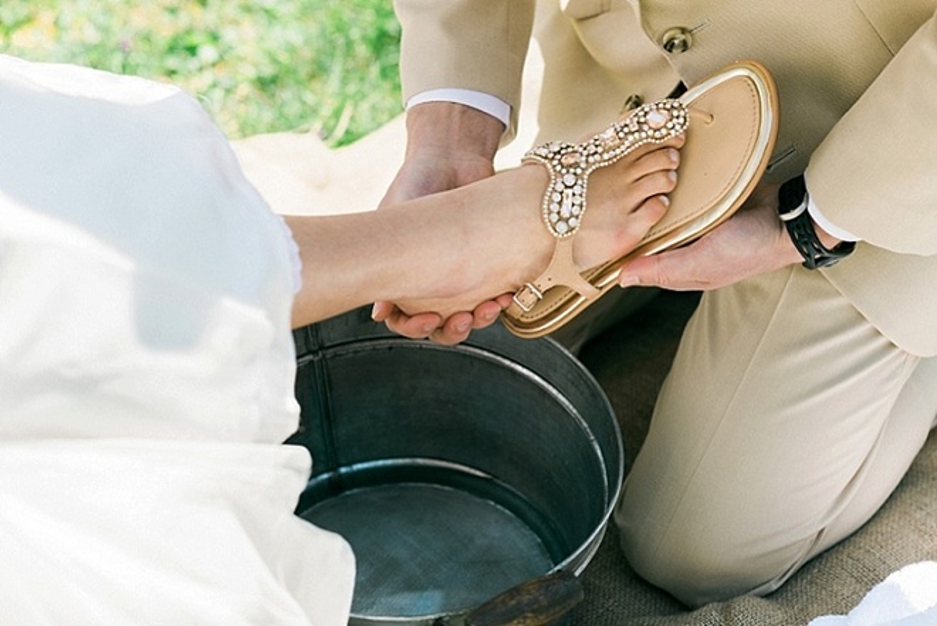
So how far away from us is the gold jeweled sandal at <693, 200> in this picture? (Unit: feet) 4.2 feet.
Give me the width of the gold jeweled sandal at <693, 200>, please. (Unit: feet) I'd estimate 0.3 feet.
Which object, the white shirt cuff at <467, 101> or the rhinestone embellishment on sandal at <598, 156>, has the longer longest side? The rhinestone embellishment on sandal is the larger one.
Could you estimate how far the black wristwatch is from the camera? (Unit: feet) 4.1 feet.
How far is it from the white shirt cuff at <467, 101> over to the gold jeweled sandal at <693, 200>? (Unit: feet) Just about 0.7 feet.
Report the depth value at the rhinestone embellishment on sandal at <598, 156>. (Unit: feet) Close to 4.2 feet.
I need the actual distance from the black wristwatch at <805, 227> to the rhinestone embellishment on sandal at <598, 156>, not the on-screen one. (Unit: feet) I'd say 0.5 feet.
